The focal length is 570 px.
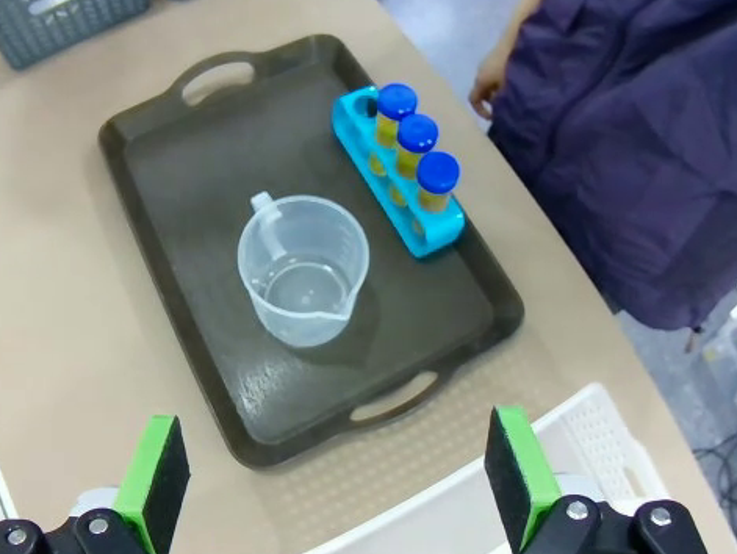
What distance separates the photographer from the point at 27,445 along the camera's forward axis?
1.462 ft

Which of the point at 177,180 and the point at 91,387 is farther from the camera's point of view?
the point at 177,180

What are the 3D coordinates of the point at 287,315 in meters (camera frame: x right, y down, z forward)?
(-0.056, 0.027, 0.389)

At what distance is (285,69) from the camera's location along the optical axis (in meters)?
0.605

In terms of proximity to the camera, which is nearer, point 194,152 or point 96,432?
point 96,432

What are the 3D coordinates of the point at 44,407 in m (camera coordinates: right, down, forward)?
(-0.299, 0.124, 0.460)

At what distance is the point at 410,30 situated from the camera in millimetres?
1857

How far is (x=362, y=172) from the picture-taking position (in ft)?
1.819

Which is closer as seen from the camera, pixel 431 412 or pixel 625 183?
pixel 431 412

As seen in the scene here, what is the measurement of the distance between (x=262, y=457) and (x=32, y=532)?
1.253 feet

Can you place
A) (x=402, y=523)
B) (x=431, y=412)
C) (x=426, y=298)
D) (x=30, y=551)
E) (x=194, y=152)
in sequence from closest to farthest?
(x=30, y=551), (x=402, y=523), (x=431, y=412), (x=426, y=298), (x=194, y=152)

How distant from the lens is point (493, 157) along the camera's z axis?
0.590 meters

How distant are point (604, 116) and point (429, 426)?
342mm

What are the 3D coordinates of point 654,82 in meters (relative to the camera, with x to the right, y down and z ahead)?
(0.264, -0.175, 0.455)

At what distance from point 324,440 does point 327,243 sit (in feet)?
0.536

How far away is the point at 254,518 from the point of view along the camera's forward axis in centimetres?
44.6

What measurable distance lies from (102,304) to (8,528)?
45.7 cm

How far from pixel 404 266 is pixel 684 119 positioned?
29.8cm

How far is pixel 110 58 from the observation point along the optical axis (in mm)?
603

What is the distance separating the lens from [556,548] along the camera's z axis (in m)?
0.088

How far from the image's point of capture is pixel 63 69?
1.949ft

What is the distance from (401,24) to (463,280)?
160.2 centimetres

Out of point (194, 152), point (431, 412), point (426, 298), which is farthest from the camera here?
point (194, 152)
